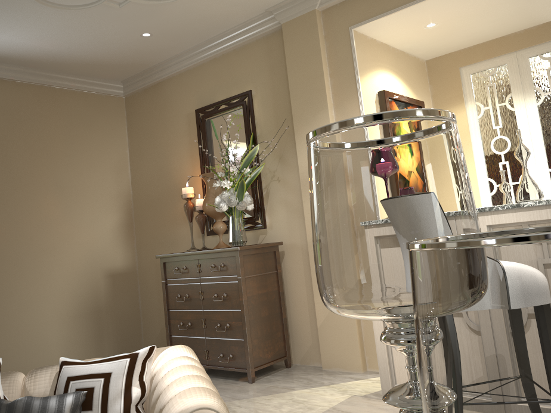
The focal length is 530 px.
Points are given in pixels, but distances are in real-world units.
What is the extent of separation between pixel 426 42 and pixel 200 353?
2608 millimetres

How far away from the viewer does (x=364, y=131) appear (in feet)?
2.41

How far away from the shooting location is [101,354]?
14.2ft

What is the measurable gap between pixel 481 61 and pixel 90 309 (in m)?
3.56

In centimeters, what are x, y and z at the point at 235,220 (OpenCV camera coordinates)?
(-25, 9, 338)

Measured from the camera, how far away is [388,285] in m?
0.71

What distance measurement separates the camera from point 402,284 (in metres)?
0.71

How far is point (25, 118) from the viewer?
4041mm

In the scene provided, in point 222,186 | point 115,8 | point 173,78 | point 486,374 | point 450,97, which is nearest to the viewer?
point 486,374

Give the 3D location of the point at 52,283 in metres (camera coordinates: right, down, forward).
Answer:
(-1.71, 0.59, 4.07)

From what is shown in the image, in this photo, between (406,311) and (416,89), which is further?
(416,89)

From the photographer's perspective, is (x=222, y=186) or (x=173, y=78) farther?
(x=173, y=78)

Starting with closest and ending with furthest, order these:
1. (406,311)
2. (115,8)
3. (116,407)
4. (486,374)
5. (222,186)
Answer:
(486,374)
(406,311)
(116,407)
(115,8)
(222,186)

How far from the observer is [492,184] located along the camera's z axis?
3784mm

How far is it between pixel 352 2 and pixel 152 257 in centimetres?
265

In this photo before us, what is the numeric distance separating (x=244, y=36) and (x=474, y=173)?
6.36 feet

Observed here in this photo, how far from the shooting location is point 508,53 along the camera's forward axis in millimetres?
3667

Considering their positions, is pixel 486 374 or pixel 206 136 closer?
pixel 486 374

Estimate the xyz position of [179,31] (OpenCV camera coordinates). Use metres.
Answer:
(-0.69, -1.26, 3.72)

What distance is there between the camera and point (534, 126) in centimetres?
358

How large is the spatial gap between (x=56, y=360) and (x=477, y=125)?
11.7ft

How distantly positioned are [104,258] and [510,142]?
3.28m

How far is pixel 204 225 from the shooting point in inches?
150
